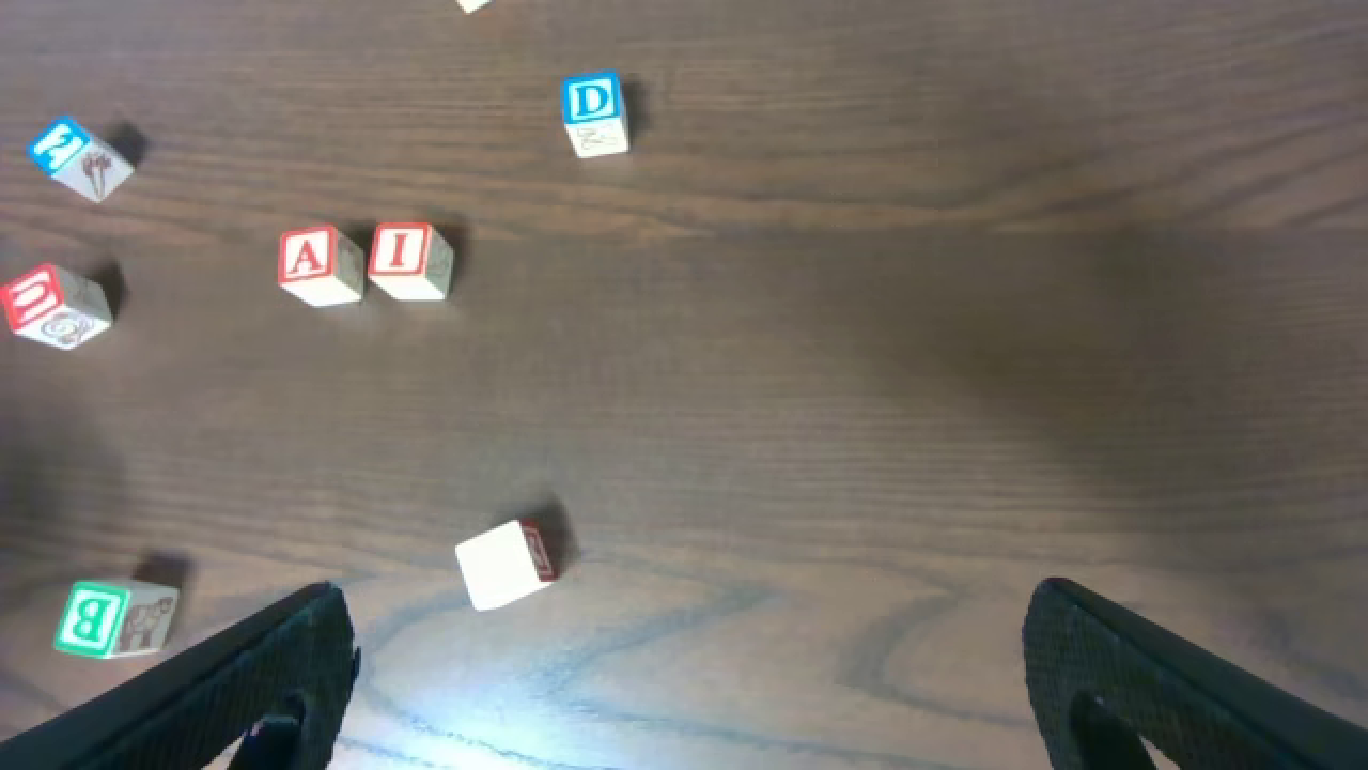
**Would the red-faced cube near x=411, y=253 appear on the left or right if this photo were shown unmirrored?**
left

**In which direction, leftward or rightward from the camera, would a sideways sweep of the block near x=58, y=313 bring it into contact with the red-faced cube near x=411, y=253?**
rightward

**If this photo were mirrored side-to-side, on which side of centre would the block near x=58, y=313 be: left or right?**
right

